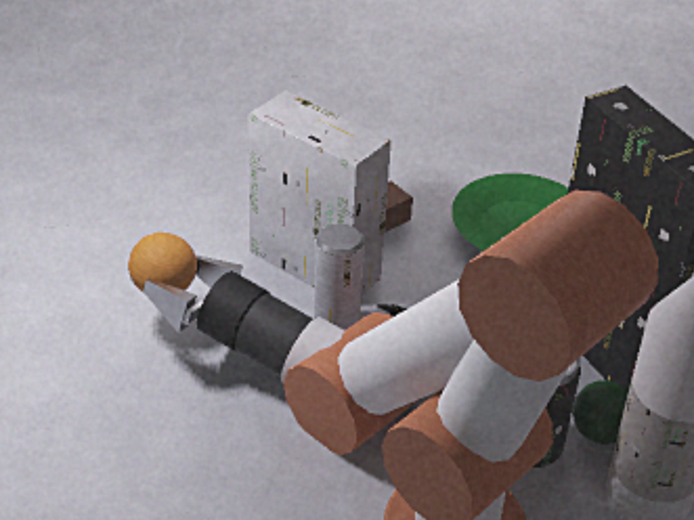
Input: Give me the depth of the point at column 391, row 187. Round it.
Output: ~162 centimeters.
Input: the depth at the can @ column 338, row 275? Round it.
Output: ~139 centimeters.
Input: From the camera's point of view, is the box @ column 313, row 185 more than 99 centimeters away?
Output: Yes.
Input: Camera-to-point at column 411, row 170 range? Round it.
Output: ~172 centimeters.
Input: Find the distance between the bottle @ column 676, row 397 and the camera. Round it.
Output: ~116 centimeters.
